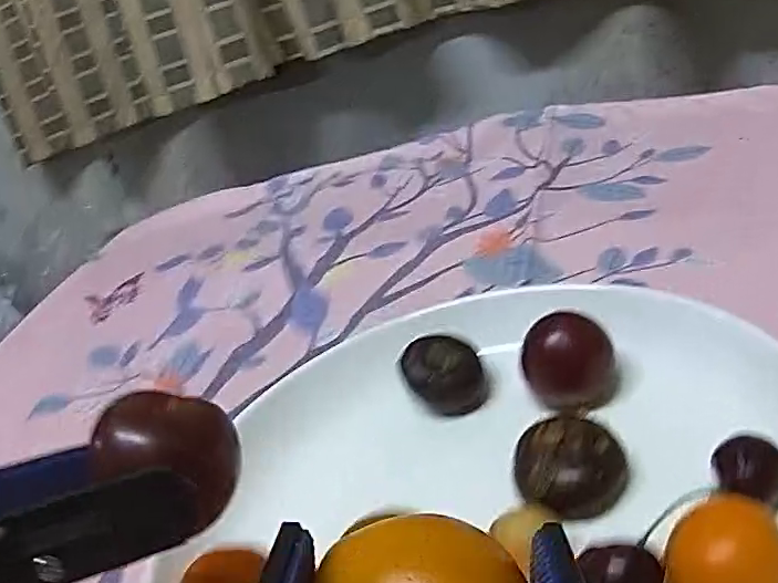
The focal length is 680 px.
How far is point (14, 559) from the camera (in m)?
0.10
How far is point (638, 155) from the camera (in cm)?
49.2
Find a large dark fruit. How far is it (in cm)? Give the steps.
Location: (570, 362)
Opposite edges: (521, 360), (614, 360)
Apparent size = 614 - 521 = 93 px
Physical size: about 3.8 cm
Distance = focal length * physical size / apparent size = 680 * 3.8 / 93 = 27.8 cm
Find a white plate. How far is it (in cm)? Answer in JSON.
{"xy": [336, 443], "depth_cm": 30.8}
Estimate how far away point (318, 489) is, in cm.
29.2
